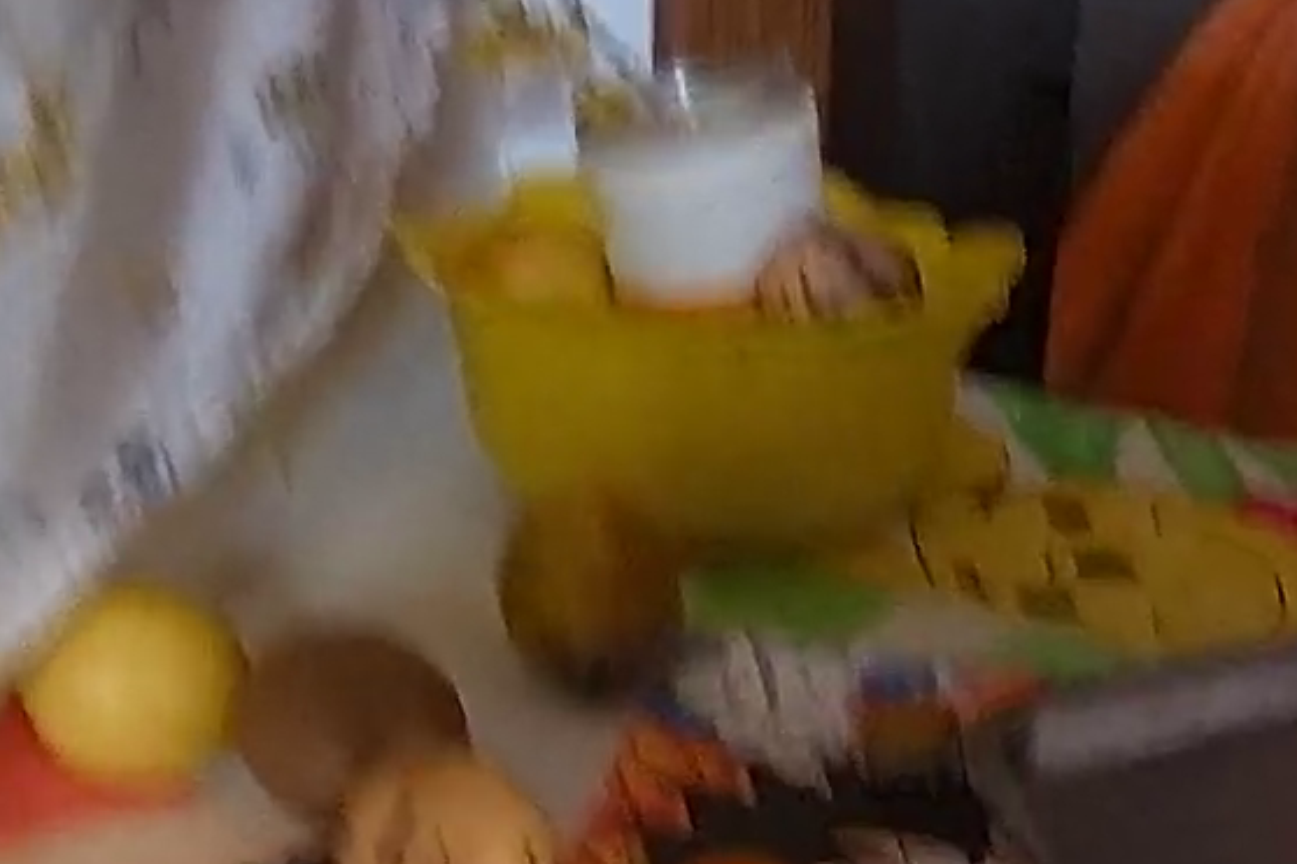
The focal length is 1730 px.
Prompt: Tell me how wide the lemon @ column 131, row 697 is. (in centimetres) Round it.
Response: ~5 centimetres

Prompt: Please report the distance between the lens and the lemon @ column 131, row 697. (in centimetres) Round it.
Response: ~43 centimetres

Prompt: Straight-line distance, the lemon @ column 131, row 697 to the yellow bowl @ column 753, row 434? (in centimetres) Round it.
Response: ~22 centimetres

